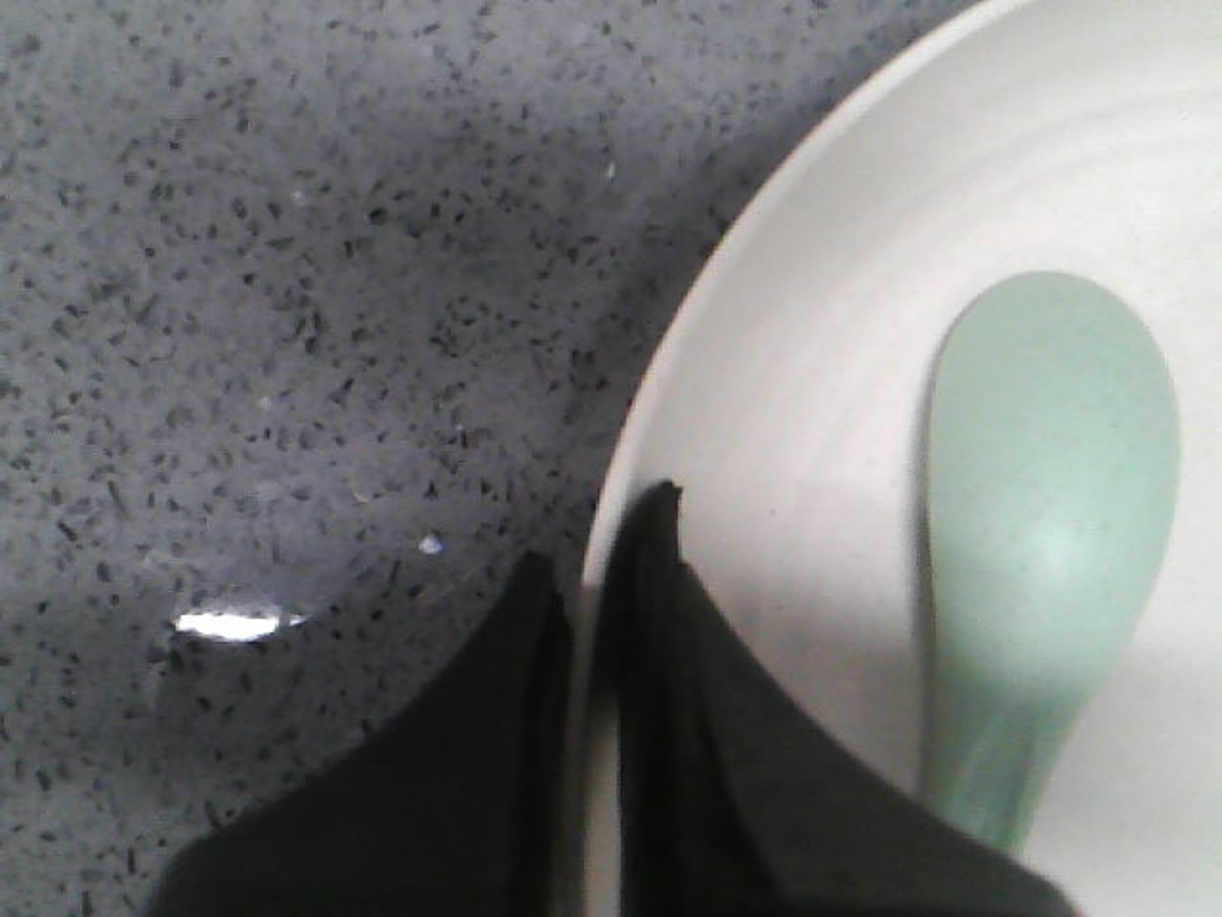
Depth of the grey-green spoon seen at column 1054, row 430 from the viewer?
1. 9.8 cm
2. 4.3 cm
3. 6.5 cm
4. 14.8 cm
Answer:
4. 14.8 cm
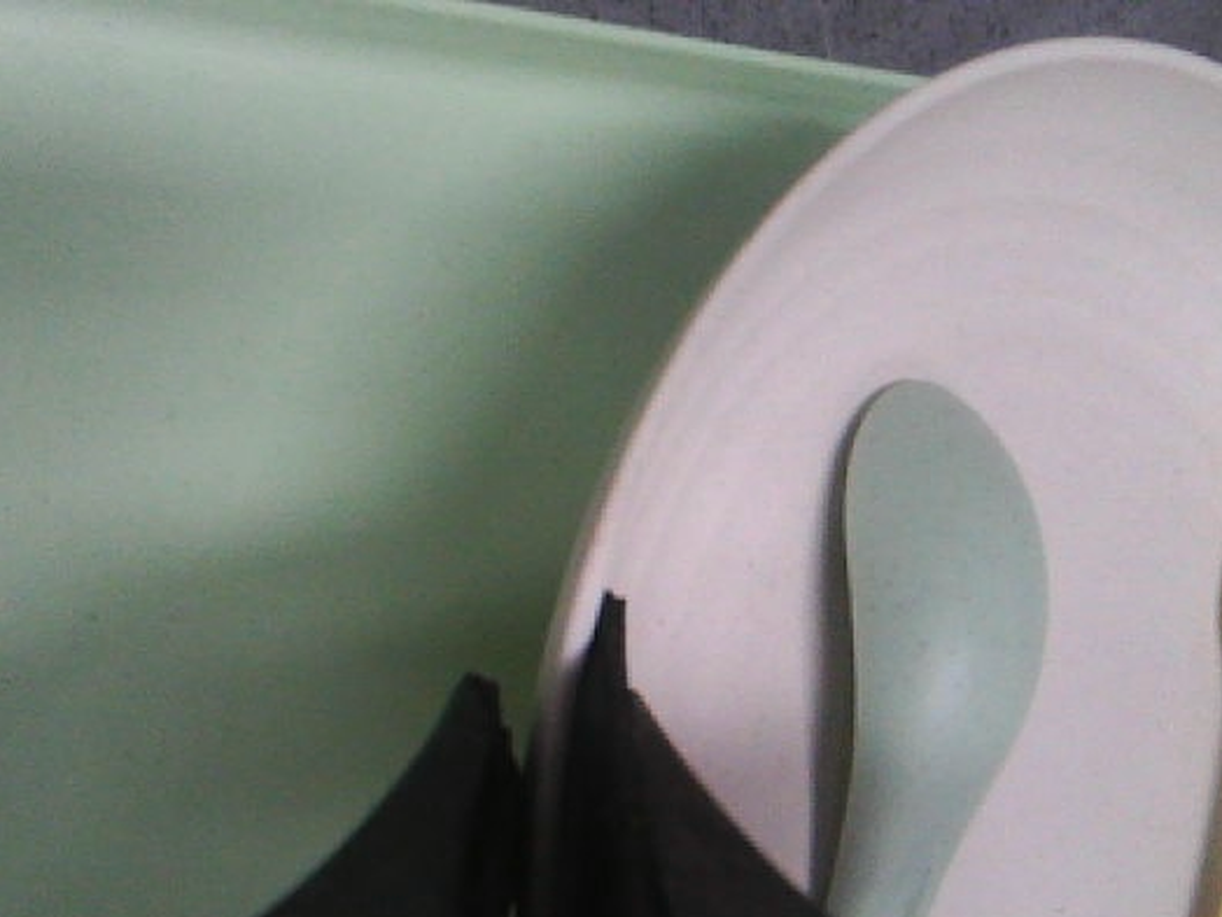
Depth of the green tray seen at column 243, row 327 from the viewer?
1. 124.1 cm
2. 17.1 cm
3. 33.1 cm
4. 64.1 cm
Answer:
2. 17.1 cm
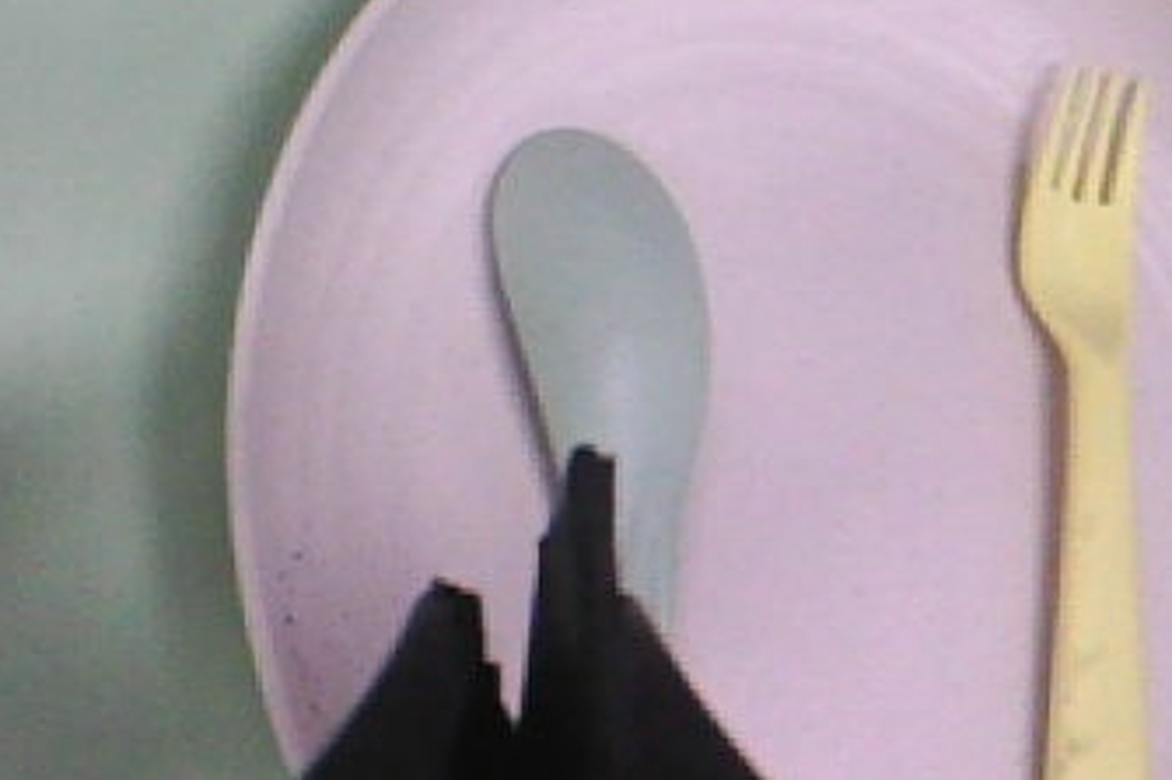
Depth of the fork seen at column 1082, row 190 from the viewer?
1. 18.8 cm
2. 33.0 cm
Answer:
2. 33.0 cm
